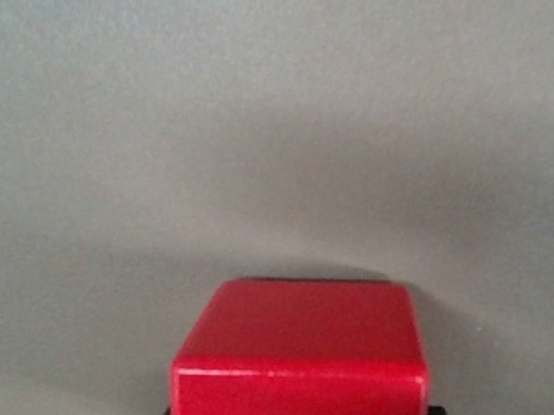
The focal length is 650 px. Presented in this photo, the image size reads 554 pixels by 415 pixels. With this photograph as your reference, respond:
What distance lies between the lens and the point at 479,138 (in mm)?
161

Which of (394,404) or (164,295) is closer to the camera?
(394,404)

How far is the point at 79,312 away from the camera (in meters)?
0.186

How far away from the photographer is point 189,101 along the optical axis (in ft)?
0.555

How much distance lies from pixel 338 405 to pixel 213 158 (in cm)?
7.5

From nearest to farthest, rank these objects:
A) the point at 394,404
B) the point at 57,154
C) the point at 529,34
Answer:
the point at 394,404 → the point at 529,34 → the point at 57,154

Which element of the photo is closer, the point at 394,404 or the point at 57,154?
the point at 394,404

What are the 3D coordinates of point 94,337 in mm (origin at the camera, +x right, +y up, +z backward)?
(-51, -36, -187)

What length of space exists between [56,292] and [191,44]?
3.06 inches

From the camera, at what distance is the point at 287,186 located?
0.170 metres

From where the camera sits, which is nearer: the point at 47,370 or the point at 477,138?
the point at 477,138

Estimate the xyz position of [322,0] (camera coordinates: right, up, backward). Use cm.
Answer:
(1.1, 5.0, -15.9)

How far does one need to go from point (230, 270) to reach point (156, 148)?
3.7 centimetres

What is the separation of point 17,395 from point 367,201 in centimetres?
11.6

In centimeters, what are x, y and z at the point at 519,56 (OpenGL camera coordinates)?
(6.0, 3.7, -15.5)

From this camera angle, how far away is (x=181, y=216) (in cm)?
17.6

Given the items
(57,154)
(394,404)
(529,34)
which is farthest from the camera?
(57,154)

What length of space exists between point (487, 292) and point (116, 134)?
0.106 m

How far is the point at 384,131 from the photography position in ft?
0.537

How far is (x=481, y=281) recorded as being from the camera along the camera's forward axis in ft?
0.551

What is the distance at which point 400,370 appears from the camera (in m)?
0.122

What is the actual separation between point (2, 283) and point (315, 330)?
0.317 feet

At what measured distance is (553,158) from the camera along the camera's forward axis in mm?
159
